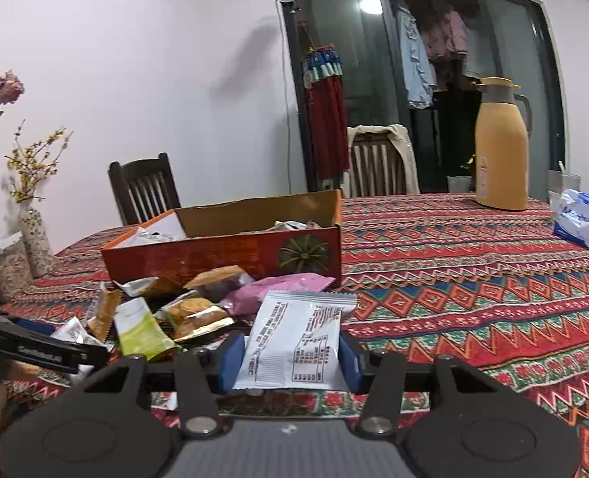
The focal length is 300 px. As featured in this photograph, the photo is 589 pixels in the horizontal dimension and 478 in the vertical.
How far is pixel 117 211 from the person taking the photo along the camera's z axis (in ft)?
3.250

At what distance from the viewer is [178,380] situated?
0.231ft

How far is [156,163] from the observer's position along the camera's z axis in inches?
48.49

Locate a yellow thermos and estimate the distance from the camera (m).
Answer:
(500, 150), 0.523 m

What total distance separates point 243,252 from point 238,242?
0.013 m

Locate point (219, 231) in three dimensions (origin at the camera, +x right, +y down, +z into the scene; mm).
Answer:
(-144, -16, 562)

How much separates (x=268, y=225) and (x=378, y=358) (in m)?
0.466

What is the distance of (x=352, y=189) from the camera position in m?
1.675

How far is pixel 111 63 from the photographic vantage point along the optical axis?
0.887 metres

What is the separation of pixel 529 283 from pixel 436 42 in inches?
120.23

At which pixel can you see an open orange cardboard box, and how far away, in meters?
[225,254], 0.325 meters

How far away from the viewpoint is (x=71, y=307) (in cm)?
34.8

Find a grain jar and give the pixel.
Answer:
[4,262]

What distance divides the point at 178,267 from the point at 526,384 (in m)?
0.369

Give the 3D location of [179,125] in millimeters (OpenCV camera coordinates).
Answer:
(-629, -641, 1490)

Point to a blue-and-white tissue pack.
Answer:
[581,222]

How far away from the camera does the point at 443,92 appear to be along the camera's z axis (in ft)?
9.662

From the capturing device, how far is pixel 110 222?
945mm

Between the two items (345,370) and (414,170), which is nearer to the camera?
(345,370)

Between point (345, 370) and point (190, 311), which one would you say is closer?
point (345, 370)

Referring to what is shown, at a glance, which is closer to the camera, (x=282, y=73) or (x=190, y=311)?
(x=190, y=311)

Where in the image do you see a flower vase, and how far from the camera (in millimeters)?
(34, 238), 503 millimeters
